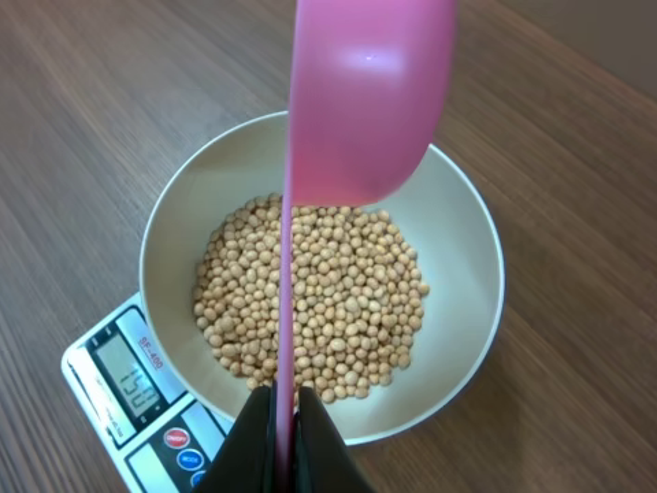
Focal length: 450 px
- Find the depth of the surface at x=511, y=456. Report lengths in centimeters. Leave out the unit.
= 27.1
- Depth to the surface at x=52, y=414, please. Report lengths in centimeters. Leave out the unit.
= 26.3
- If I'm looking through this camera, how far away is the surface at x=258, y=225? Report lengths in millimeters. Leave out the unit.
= 260
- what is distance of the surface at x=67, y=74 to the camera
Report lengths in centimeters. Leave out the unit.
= 37.9
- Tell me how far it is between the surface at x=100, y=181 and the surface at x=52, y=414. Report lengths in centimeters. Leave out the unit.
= 17.3
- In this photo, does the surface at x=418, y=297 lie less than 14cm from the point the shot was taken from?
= no
